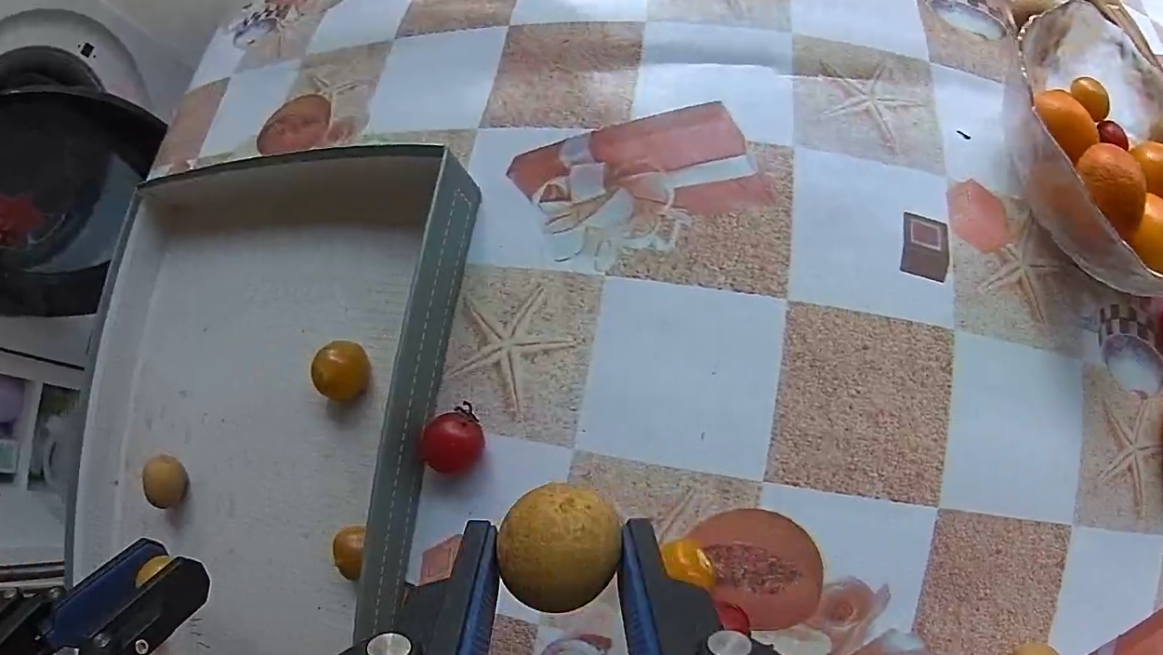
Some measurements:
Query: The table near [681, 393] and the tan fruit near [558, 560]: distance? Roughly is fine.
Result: 10 cm
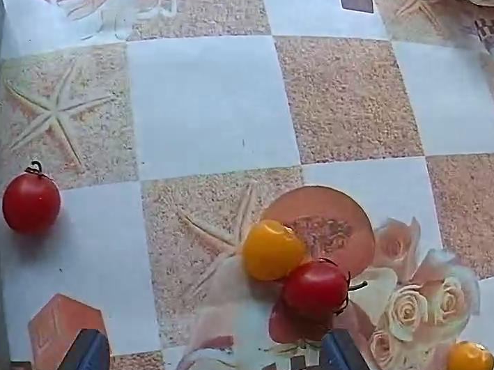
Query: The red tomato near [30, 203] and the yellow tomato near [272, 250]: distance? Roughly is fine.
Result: 9 cm
